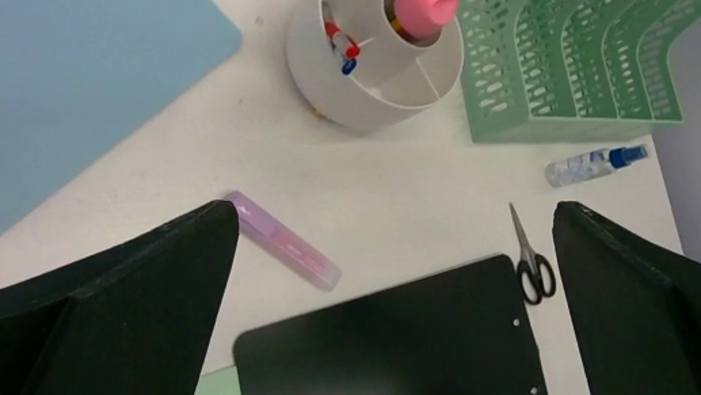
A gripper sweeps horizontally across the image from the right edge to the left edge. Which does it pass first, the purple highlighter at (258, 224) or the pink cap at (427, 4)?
the pink cap
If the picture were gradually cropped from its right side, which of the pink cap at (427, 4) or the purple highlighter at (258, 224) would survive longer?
the purple highlighter
